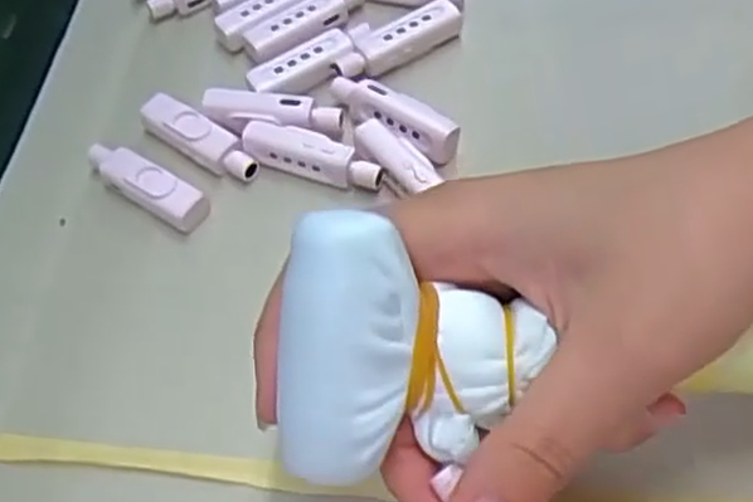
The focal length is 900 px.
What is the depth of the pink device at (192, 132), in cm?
36.0
